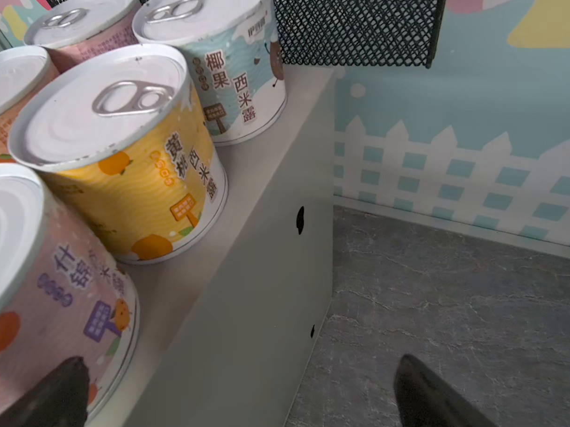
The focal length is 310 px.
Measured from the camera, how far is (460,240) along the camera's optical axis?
529 millimetres

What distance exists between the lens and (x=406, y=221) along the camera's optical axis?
57.4cm

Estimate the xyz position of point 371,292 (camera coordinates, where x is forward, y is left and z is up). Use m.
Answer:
(0.491, -0.123, -0.108)

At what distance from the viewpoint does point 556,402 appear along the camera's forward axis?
0.41m

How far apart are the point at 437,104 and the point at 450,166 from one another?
0.10 m

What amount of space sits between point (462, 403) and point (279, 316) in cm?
17.8

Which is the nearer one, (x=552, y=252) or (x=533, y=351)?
(x=533, y=351)

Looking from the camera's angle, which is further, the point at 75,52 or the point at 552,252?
the point at 552,252

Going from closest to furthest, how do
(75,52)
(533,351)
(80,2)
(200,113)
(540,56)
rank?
1. (200,113)
2. (75,52)
3. (80,2)
4. (540,56)
5. (533,351)

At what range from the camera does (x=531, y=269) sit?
1.624ft

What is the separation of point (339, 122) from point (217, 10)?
0.38 m

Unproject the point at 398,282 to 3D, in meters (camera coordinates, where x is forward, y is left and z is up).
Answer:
(0.499, -0.162, -0.095)

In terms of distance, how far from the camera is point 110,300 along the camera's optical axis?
0.11 meters

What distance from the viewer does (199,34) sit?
131 mm

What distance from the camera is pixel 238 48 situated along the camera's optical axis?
0.465ft

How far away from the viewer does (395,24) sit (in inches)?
8.35

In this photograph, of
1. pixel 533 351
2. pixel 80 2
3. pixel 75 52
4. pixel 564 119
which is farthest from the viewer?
pixel 533 351

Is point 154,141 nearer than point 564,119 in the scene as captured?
Yes

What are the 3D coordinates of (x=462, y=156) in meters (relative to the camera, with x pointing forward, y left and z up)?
(0.480, -0.244, 0.076)

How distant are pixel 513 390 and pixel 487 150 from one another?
10.83 inches

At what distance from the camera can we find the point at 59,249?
0.279ft

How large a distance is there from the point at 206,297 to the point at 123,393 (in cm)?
4.4

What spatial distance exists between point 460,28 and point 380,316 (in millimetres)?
346
